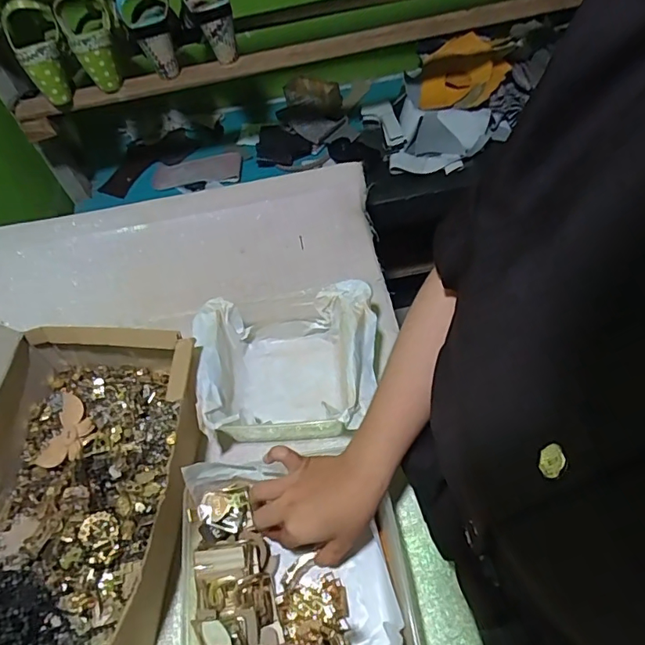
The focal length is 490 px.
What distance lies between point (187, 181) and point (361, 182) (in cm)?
41.2

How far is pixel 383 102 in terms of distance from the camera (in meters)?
1.046

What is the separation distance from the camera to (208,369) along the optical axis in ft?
1.780

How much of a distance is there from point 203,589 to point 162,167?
0.877 m

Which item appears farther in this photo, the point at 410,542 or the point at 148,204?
the point at 148,204

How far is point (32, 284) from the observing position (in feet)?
2.372

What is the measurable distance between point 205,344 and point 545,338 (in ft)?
1.348

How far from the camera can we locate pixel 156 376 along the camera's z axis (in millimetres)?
595

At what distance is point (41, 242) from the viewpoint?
761 millimetres

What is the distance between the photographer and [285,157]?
103.1cm

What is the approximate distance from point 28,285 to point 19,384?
23.6 cm

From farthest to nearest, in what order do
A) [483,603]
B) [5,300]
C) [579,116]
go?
[5,300] > [483,603] > [579,116]

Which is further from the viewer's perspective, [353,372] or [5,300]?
[5,300]

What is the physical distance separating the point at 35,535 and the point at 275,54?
751mm

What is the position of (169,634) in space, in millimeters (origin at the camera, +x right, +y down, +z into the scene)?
(-145, 296, 468)

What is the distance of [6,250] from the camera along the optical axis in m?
0.757

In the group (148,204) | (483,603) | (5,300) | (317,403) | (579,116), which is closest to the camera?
(579,116)

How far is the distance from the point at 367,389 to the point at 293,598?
21.2 cm

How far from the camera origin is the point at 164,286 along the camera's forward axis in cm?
71.3

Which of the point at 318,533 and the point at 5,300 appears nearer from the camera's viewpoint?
the point at 318,533

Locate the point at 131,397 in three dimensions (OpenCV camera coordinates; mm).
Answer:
(-218, 85, 562)

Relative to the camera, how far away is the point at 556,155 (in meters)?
0.239

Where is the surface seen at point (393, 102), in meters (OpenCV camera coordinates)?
(0.150, -0.466, 1.043)
